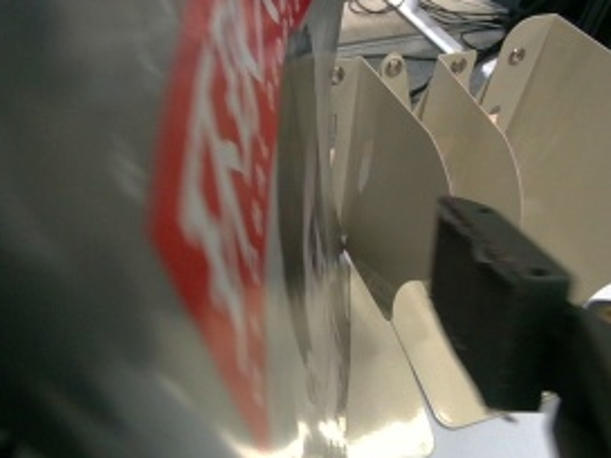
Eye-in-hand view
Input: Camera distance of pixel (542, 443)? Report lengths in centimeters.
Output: 27.0 cm
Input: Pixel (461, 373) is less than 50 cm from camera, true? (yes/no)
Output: yes
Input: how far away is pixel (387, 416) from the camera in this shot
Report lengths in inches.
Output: 10.9 in
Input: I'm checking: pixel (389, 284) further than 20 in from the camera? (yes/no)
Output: no
